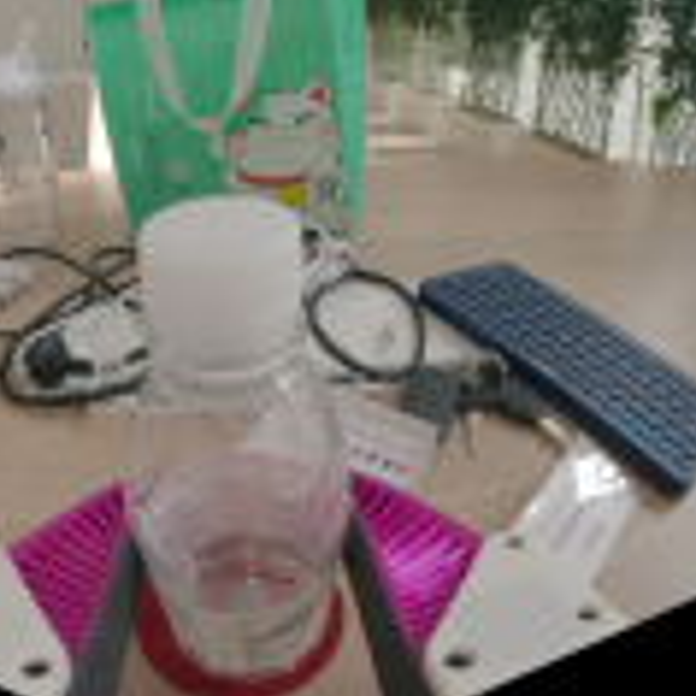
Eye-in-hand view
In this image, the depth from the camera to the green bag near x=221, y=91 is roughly 40.5 cm.
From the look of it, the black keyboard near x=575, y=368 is 33.7 cm from the camera.
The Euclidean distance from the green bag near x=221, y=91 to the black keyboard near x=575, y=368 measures 36.9 cm.
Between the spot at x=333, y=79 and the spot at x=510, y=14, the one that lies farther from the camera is the spot at x=510, y=14.
